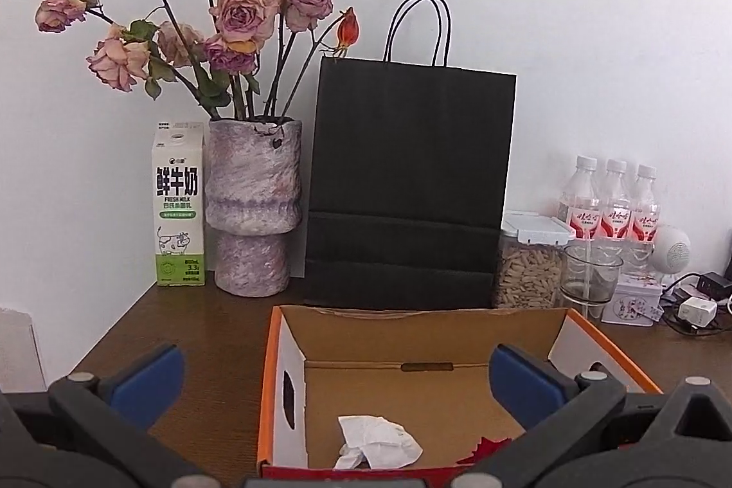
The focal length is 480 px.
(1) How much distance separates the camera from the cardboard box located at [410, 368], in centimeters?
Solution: I'd say 49.5 centimeters.
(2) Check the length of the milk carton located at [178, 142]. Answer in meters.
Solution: close to 0.231 meters
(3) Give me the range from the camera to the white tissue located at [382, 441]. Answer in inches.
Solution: It's about 13.8 inches away.
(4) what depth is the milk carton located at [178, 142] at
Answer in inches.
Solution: Roughly 24.5 inches.
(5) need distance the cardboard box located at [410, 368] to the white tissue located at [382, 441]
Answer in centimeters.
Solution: Looks like 15.3 centimeters.
